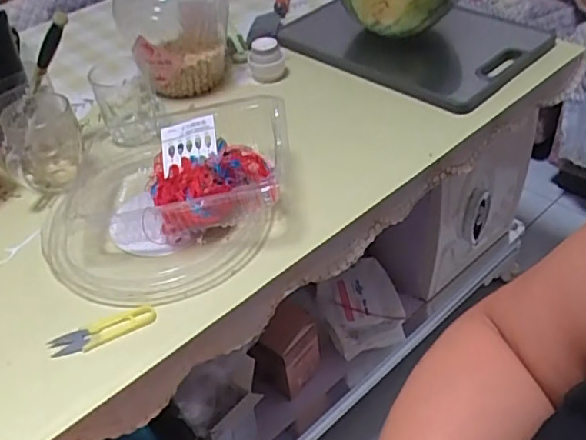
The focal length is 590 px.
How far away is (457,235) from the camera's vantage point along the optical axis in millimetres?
922

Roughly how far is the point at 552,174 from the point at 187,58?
1.007 metres

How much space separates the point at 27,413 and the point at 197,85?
19.16 inches

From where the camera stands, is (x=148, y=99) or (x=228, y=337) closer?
(x=228, y=337)

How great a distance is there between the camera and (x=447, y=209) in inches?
33.10

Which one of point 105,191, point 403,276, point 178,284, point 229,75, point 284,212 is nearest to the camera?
point 178,284

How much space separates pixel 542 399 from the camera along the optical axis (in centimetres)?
33.6

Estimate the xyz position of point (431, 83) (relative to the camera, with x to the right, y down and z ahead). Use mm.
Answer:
(213, -209, 900)

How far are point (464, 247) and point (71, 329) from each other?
25.59 inches

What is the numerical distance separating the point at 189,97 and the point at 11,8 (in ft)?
2.910

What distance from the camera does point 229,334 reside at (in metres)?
0.557

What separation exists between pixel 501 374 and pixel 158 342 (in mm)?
295

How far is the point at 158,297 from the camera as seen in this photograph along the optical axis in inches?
21.65

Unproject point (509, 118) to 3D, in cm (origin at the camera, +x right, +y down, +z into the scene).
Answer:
(28.9, -13.5, 78.5)

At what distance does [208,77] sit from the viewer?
86.0 centimetres

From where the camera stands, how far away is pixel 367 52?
97.1 cm

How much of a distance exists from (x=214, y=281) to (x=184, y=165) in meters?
0.147

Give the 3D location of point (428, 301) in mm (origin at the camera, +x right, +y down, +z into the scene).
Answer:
(227, 136, 982)

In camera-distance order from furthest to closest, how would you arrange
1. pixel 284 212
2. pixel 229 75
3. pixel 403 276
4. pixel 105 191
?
1. pixel 403 276
2. pixel 229 75
3. pixel 105 191
4. pixel 284 212

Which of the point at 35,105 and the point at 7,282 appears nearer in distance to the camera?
the point at 7,282

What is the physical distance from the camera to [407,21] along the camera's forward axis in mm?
844

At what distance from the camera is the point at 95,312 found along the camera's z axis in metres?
0.543

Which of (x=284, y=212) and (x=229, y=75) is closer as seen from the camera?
(x=284, y=212)
